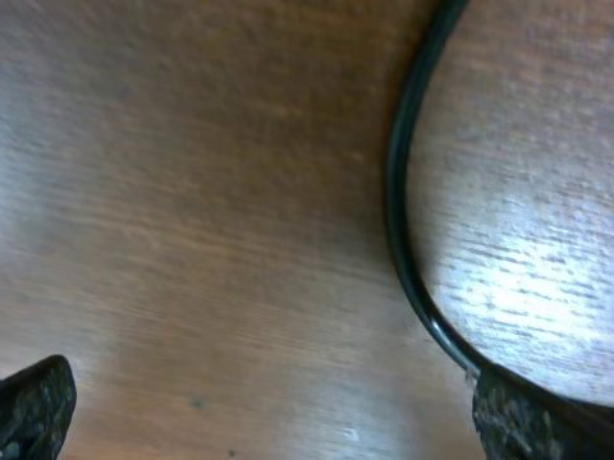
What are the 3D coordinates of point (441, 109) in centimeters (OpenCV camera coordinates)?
(3.0, -2.7, 9.5)

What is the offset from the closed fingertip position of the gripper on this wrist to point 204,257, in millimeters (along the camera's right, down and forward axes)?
(-22, -27, 19)

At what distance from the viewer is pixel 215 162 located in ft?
0.335

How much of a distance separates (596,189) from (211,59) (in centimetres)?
9.5

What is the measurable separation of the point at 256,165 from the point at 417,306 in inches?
2.27

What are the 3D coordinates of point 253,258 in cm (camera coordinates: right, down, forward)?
(-1.5, 0.8, 11.3)

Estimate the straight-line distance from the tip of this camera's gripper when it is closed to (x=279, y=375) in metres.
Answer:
0.037

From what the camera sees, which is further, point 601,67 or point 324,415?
point 324,415

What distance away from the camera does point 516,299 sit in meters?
0.115

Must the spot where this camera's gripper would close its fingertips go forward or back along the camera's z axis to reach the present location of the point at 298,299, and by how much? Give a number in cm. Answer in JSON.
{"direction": "forward", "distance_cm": 2.3}

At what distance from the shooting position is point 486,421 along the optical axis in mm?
93

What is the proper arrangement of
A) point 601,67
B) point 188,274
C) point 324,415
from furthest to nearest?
point 324,415 > point 188,274 > point 601,67

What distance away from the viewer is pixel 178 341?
0.127 m

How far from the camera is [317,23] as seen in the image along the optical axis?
3.47 inches

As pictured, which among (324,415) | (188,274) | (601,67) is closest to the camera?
(601,67)

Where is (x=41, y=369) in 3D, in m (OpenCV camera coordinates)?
(-0.053, 0.028, 0.079)

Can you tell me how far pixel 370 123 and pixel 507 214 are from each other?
0.135ft

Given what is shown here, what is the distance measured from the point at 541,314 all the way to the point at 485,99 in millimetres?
62

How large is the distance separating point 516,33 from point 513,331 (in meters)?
0.077

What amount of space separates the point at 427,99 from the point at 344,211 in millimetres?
32

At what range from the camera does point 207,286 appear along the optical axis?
0.118 m

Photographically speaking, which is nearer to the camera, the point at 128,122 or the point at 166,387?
the point at 128,122

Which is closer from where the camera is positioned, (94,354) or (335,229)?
(335,229)

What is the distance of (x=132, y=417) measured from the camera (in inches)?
5.61

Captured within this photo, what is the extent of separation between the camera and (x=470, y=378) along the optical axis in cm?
12.7

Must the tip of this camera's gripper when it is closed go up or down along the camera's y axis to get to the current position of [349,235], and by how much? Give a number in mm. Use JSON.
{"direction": "up", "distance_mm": 33}

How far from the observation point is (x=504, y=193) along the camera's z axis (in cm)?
10.3
